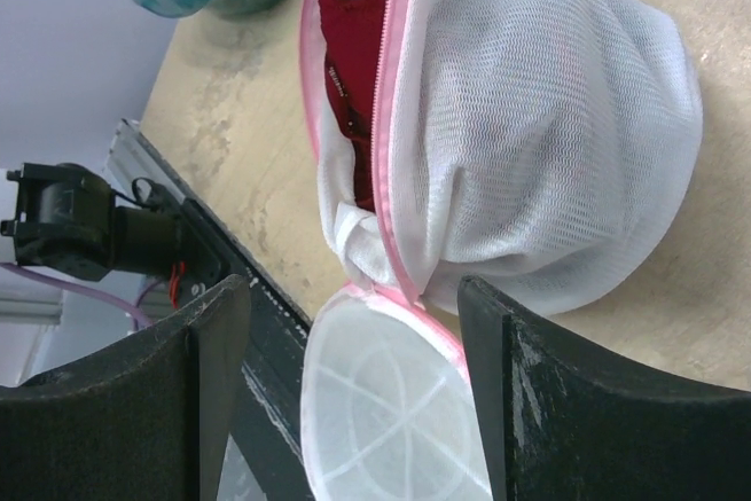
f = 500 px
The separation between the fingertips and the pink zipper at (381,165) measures 4.2 cm.
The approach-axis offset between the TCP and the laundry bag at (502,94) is 4.5 cm.
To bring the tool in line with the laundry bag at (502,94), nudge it right.
